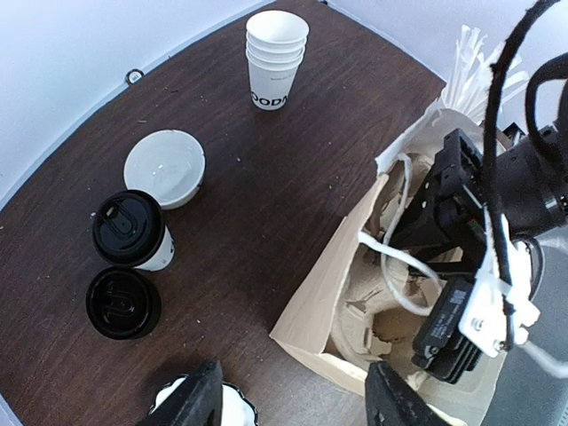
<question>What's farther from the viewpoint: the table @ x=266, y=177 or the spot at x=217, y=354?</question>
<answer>The table @ x=266, y=177 is further away.</answer>
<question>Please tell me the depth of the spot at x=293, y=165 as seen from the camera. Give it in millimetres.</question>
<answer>The depth is 472 millimetres.</answer>
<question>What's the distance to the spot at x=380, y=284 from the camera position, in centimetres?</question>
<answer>Its depth is about 23.1 centimetres.</answer>
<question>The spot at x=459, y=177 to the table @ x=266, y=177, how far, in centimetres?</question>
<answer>It's about 34.4 centimetres.</answer>
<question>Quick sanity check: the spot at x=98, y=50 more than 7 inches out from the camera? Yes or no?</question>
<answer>yes</answer>
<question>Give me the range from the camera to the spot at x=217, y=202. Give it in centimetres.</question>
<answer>Looks like 43.4 centimetres.</answer>
